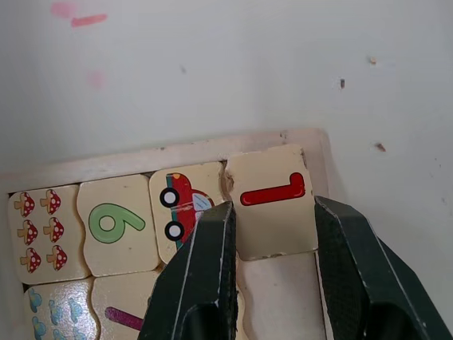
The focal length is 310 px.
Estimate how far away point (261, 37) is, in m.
0.113
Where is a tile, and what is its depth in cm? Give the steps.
Location: (113, 205)
Edges: (110, 179), (123, 272)
Size in pixels = √((123 - 110)² + (272 - 179)²) = 94 px
True size ≈ 3.5 cm
Depth = focal length × true size / size in pixels = 310 × 3.5 / 94 = 11.5 cm
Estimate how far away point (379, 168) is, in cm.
11.2
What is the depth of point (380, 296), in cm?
6.0
